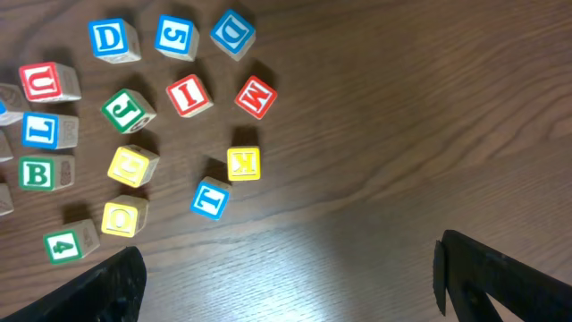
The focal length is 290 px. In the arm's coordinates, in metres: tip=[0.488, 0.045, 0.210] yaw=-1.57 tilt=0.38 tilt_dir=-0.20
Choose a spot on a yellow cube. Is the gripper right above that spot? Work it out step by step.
Yellow cube: pixel (243, 156)
Spot straight below the gripper: (268, 181)
Error right in the picture ≈ -0.024 m
Error up in the picture ≈ 0.029 m
Picture right, in the arm's axes = (cos(yaw), sin(yaw)) = (cos(-1.57), sin(-1.57)) = (0.001, -1.000)
Picture up, in the arm's axes = (-sin(yaw), cos(yaw)) = (1.000, 0.001)
Move = error right * picture right + error up * picture up = -0.024 * (0.001, -1.000) + 0.029 * (1.000, 0.001) = (0.029, 0.024) m
Goal = tip + move = (0.488, 0.045) + (0.029, 0.024) = (0.517, 0.069) m
Length of the move = sqrt(0.029^2 + 0.024^2) = 0.038 m
Lined up (within 0.02 m)? 0.038 >= 0.02, so no
